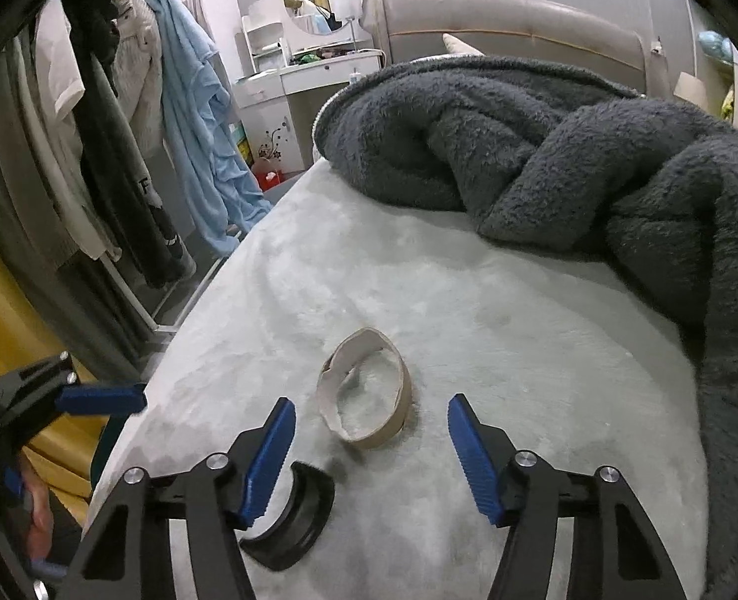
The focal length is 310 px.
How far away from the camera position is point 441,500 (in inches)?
4.33

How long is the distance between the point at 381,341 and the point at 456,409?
5.5 centimetres

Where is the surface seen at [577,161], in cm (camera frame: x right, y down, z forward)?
(14.0, -9.7, 15.7)

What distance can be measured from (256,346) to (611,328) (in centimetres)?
24.2

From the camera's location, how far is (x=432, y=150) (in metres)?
0.244

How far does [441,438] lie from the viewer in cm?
13.2

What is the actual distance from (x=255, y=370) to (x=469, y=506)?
0.474 ft

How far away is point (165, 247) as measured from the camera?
559mm

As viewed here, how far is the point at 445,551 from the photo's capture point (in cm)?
9.2

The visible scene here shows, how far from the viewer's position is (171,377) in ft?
0.621

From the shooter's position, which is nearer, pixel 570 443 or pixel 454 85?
pixel 570 443

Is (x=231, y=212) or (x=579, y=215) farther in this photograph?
(x=231, y=212)

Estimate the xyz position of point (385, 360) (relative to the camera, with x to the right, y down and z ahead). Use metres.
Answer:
(0.009, 0.034, 0.169)

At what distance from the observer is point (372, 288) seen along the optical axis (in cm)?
21.7

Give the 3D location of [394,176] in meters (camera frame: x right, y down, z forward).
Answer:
(0.025, -0.119, 0.277)

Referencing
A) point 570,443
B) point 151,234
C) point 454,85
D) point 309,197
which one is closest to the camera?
point 570,443

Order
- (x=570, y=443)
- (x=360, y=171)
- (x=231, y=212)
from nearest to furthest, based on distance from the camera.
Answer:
(x=570, y=443) < (x=360, y=171) < (x=231, y=212)

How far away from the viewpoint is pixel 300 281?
0.236m

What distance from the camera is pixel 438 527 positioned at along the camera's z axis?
0.101 m

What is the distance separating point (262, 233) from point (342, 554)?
31.1cm

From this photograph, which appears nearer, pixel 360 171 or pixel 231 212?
pixel 360 171

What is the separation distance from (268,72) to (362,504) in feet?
5.689

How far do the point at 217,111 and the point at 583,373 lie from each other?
1198 millimetres
